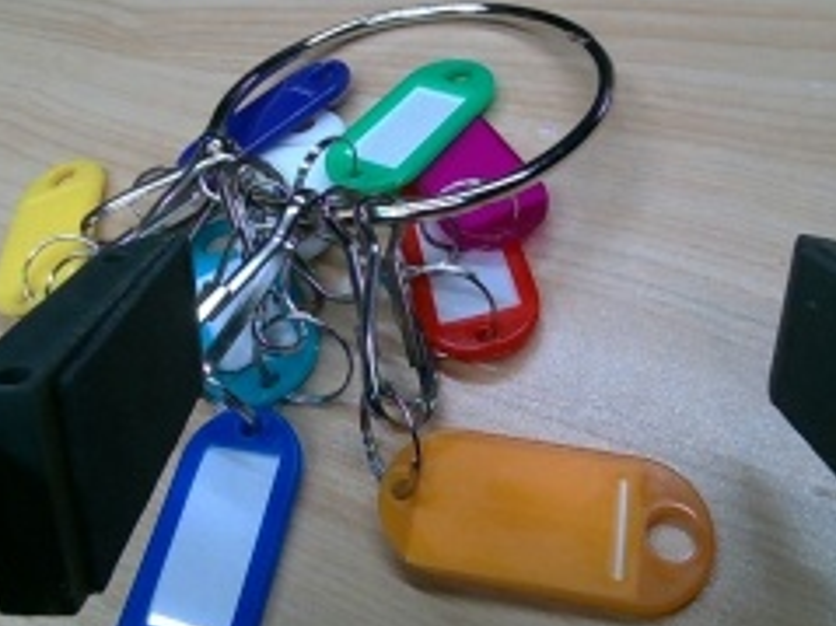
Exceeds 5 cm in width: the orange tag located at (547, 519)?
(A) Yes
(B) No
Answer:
B
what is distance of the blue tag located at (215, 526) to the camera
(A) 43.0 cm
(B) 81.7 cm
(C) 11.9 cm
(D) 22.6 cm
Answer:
C
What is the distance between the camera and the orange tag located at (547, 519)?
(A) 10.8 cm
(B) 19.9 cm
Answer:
A
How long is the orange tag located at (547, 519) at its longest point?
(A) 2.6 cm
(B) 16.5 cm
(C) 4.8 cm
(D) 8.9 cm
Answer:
C
